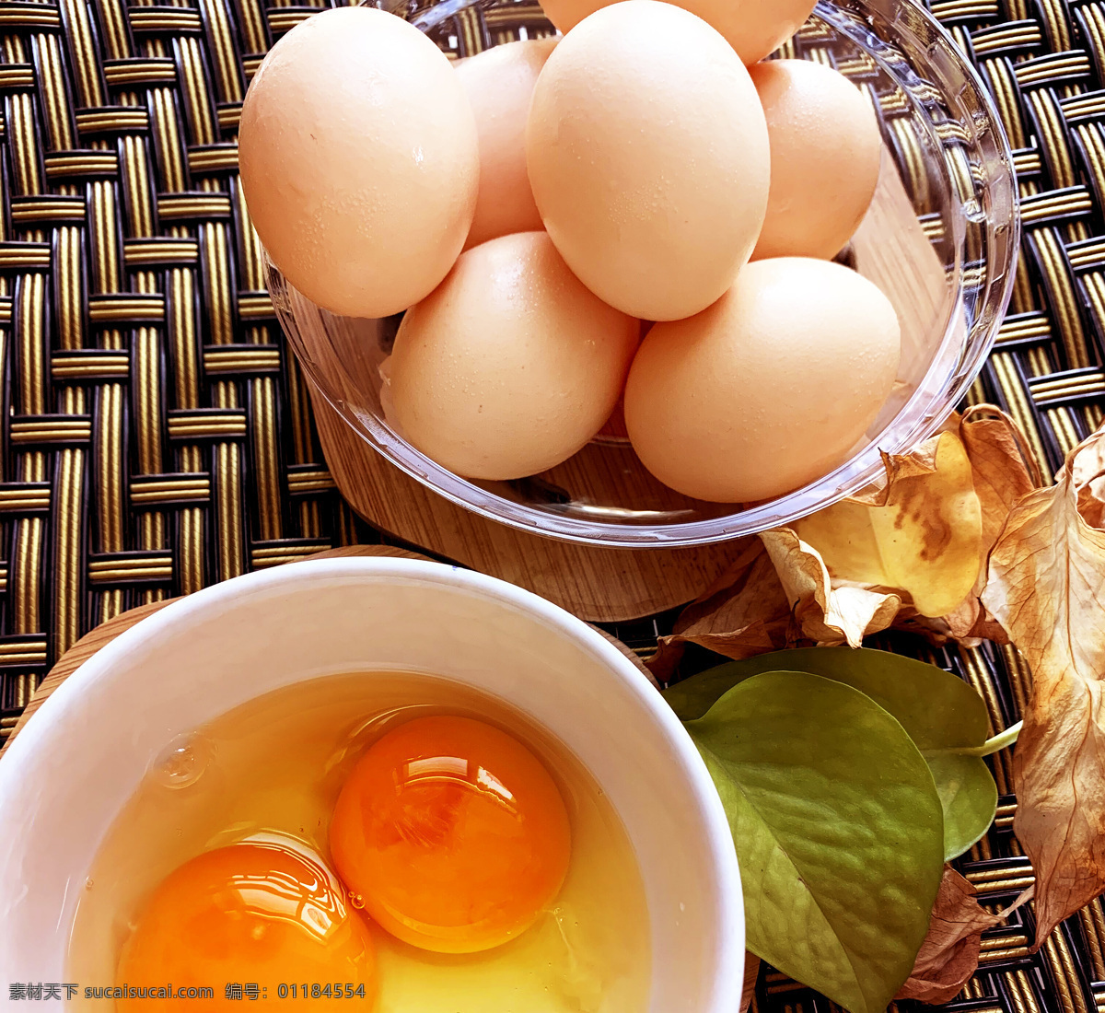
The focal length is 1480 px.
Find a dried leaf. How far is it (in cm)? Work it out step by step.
Location: (867, 559)
Edges: (656, 671), (1027, 470)
Size in pixels = sqrt((1027 - 656)**2 + (671 - 470)**2) = 422 px
Physical size ~ 8.1 cm
Depth = focal length * physical size / size in pixels = 1480 * 8.1 / 422 = 28.4 cm
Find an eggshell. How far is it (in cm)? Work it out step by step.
Location: (762, 381)
Edges: (643, 460), (889, 302)
Size in pixels = sqrt((889 - 643)**2 + (460 - 302)**2) = 292 px
Physical size ~ 5.4 cm
Depth = focal length * physical size / size in pixels = 1480 * 5.4 / 292 = 27.4 cm
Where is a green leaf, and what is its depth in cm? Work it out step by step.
Location: (906, 701)
Edges: (707, 670), (993, 776)
Size in pixels = sqrt((993 - 707)**2 + (776 - 670)**2) = 305 px
Physical size ~ 5.8 cm
Depth = focal length * physical size / size in pixels = 1480 * 5.8 / 305 = 28.1 cm
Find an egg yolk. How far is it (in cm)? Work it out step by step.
Location: (247, 931)
Edges: (125, 945), (361, 923)
Size in pixels = sqrt((361 - 125)**2 + (945 - 923)**2) = 237 px
Physical size ~ 4.2 cm
Depth = focal length * physical size / size in pixels = 1480 * 4.2 / 237 = 26.2 cm
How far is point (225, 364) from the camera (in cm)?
30.6
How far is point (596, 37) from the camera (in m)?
0.260
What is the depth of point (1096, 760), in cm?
26.1
